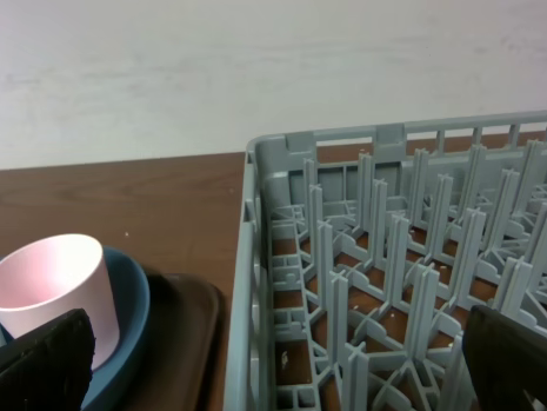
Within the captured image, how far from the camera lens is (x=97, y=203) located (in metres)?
0.513

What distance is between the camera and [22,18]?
521 millimetres

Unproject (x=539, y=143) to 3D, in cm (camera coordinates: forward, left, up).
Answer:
(35.9, -25.1, 5.9)

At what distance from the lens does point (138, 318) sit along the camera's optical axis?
28.2cm

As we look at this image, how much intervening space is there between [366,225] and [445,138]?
0.142 meters

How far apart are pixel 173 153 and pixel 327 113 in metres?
0.253

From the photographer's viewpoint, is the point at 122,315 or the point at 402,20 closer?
the point at 122,315

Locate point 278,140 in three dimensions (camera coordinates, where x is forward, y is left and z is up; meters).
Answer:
(0.395, -0.005, 0.067)

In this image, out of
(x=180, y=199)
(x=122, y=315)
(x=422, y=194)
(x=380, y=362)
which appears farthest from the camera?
(x=180, y=199)

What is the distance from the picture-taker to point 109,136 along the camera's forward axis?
60.2cm

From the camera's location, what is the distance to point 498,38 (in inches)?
20.73

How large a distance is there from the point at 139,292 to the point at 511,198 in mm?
321

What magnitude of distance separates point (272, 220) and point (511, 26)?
1.422ft

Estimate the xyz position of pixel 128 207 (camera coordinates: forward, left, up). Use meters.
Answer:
(0.493, 0.188, -0.003)

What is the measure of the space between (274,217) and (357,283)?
0.420ft

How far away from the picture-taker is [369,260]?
1.141 feet

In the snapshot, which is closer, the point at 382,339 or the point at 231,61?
the point at 382,339

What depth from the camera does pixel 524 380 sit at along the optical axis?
0.247 feet

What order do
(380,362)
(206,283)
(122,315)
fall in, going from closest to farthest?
(380,362), (122,315), (206,283)

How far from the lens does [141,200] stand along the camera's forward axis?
509mm

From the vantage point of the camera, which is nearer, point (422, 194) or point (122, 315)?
point (122, 315)

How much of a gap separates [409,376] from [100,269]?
21.4cm

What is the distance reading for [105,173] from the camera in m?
0.588
